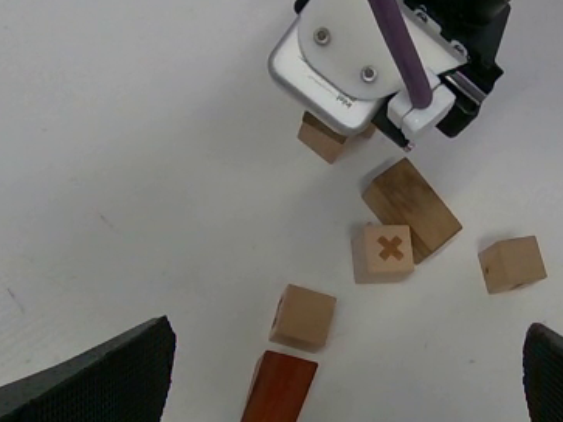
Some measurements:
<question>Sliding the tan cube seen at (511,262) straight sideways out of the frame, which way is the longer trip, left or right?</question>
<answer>left</answer>
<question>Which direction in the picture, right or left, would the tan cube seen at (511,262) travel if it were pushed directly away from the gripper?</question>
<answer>right</answer>
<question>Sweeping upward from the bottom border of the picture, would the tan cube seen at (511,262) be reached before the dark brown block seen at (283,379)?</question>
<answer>no</answer>
